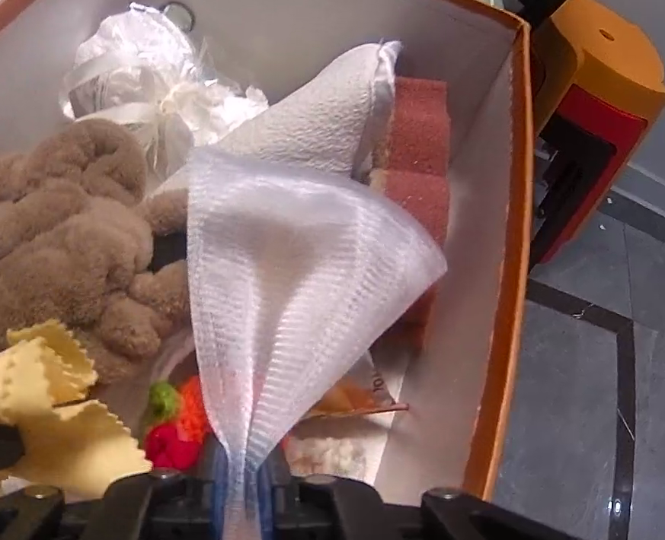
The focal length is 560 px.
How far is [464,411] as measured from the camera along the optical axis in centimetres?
16.7

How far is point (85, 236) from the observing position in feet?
0.483

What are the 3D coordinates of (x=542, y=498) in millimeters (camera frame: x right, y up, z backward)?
(440, -447, -1036)

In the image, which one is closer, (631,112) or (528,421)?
(631,112)

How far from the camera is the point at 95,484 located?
13.9 centimetres

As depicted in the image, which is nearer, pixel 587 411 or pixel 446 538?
pixel 446 538

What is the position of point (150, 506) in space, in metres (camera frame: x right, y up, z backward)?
(-0.029, -0.038, -0.083)

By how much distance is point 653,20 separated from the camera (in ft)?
3.303

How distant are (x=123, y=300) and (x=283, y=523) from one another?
0.283ft

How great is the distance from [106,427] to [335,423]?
0.129 meters

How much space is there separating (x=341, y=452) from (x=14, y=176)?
7.12 inches

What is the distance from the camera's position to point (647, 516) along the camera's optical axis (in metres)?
1.057

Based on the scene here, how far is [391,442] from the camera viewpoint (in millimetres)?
241

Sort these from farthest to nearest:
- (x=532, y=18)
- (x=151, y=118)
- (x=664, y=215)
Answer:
(x=664, y=215), (x=532, y=18), (x=151, y=118)

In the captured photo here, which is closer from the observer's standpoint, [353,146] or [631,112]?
[353,146]

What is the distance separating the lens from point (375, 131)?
0.224 meters

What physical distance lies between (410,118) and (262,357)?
141 millimetres

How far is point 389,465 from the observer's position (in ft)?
0.754

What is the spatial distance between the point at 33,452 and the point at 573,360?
1262 millimetres

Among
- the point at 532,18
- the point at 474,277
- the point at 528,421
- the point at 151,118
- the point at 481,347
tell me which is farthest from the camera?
the point at 528,421

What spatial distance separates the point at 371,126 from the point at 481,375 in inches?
4.23

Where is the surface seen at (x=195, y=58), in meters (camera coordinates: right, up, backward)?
(-0.069, 0.113, -0.281)

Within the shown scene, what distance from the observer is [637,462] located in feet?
3.675
